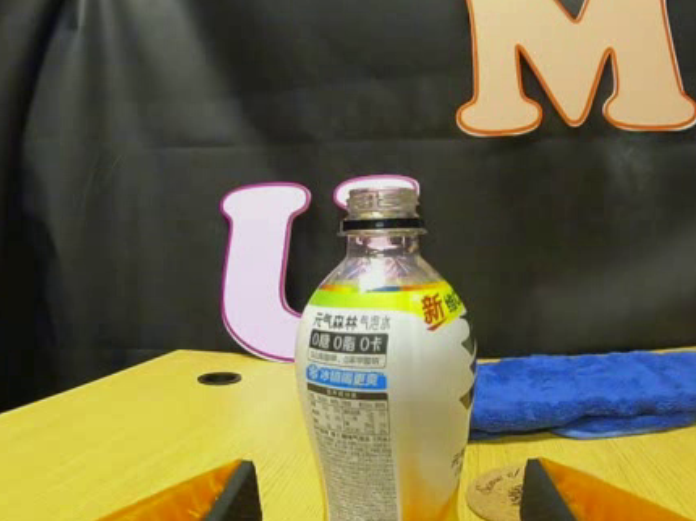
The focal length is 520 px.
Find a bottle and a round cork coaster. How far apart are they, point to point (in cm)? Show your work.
Bottle: at (386, 340), depth ≈ 13.8 cm
Round cork coaster: at (494, 494), depth ≈ 27.4 cm
Difference across the image ≈ 15.3 cm
Depth difference = 27.4 − 13.8 = 13.6 cm
Distance = √(difference across the image² + depth difference²) = √(15.3² + 13.6²) = 20.5 cm
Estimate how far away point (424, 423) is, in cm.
14.1
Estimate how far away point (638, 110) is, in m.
0.62
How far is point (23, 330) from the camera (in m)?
0.63
